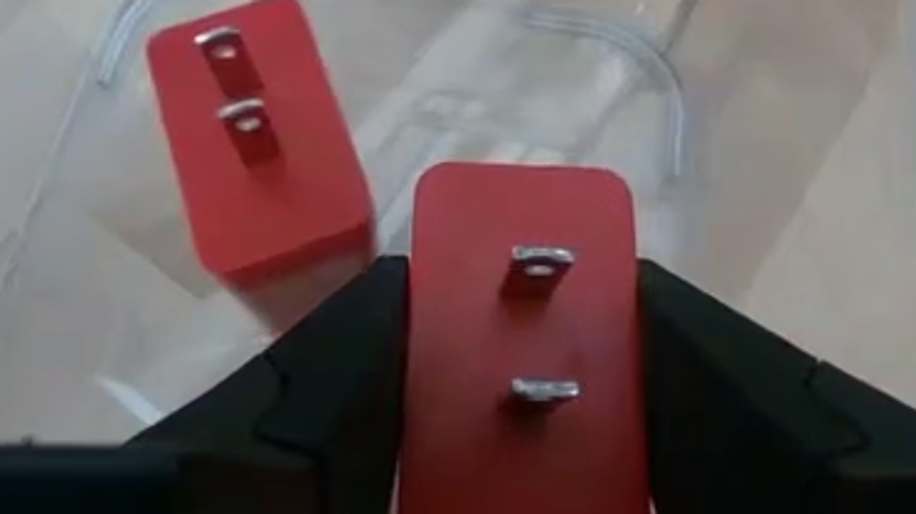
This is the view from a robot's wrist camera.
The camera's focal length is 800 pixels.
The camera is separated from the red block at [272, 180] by 12.2 cm.
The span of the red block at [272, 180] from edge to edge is 2.7 cm.
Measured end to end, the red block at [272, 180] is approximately 4.6 cm.
